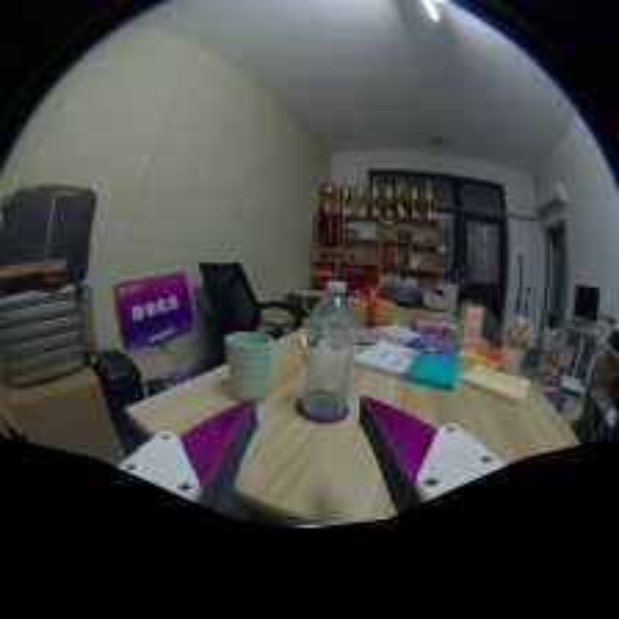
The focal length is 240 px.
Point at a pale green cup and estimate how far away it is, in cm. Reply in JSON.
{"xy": [247, 352], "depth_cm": 37.9}
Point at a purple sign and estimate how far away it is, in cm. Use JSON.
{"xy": [147, 308], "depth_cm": 133.0}
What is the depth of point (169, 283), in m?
1.502
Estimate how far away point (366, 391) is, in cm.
47.9
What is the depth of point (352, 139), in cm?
293.1
